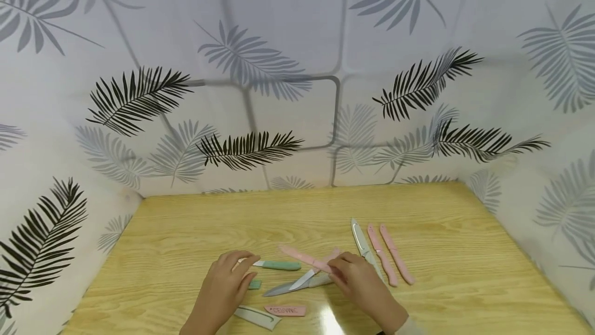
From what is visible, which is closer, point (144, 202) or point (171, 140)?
point (171, 140)

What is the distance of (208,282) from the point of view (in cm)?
40.1

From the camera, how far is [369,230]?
618mm

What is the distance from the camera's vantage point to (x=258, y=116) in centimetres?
53.3

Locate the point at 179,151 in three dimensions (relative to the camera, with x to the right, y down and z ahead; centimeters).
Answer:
(-29.4, -4.6, 60.4)

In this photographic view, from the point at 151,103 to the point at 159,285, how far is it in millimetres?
437

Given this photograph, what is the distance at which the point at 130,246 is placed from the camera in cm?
61.1

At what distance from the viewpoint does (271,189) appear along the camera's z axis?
0.759m

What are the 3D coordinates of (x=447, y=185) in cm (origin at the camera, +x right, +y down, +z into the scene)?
(47.0, 6.1, 74.8)

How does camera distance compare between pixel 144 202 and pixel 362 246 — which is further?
pixel 144 202

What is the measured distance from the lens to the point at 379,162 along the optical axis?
65.6cm

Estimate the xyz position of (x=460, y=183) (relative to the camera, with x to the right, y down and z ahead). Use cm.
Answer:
(51.1, 5.2, 74.8)

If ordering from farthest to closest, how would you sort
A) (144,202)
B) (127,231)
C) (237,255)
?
(144,202) > (127,231) > (237,255)

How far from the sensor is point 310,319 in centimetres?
46.6

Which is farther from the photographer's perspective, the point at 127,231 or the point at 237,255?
the point at 127,231

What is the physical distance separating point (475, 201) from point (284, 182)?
0.556 metres

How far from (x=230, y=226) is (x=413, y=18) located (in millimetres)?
631

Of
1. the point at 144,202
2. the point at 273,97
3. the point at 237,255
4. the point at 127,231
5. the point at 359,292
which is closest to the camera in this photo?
the point at 359,292

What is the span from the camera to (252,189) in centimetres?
75.3

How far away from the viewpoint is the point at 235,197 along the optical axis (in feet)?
2.430

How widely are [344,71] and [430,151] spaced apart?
0.319 metres

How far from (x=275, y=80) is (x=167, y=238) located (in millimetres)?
510

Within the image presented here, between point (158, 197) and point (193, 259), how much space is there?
286mm
